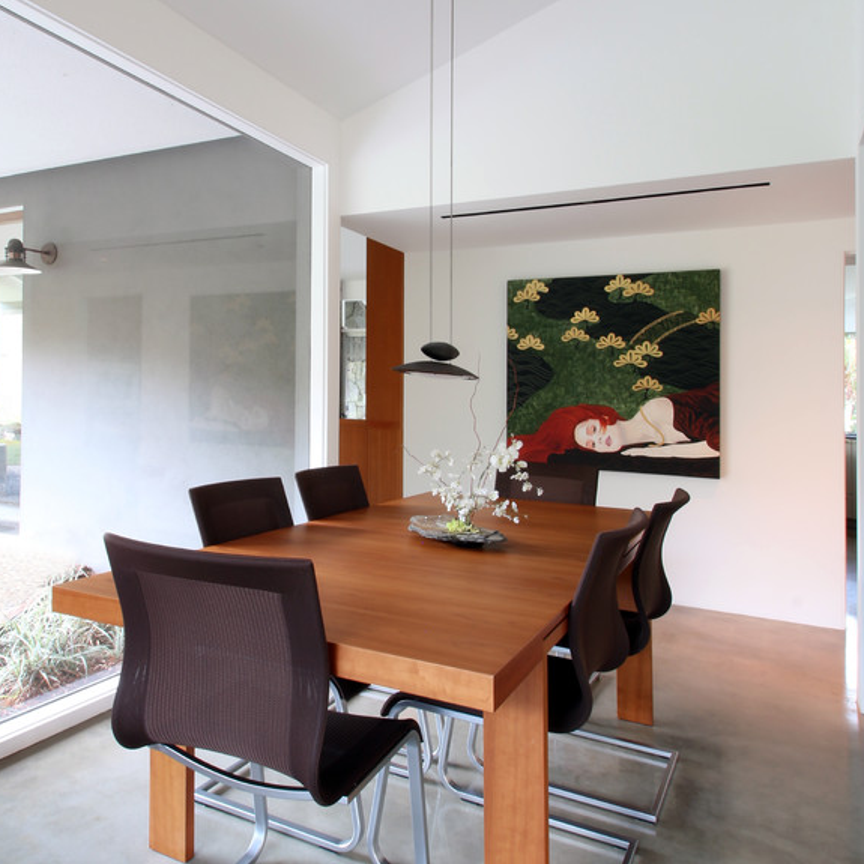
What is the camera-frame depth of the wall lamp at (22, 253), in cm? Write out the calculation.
Edge pixels: (4, 251), (58, 258)
Physical size across the line of sight ≈ 19.0 cm
Size in the image = √((58 - 4)² + (258 - 251)²) = 54 px
Focal length ≈ 780 px
Distance = focal length · physical size / size in the image = 780 · 19.0 / 54 = 274.4 cm
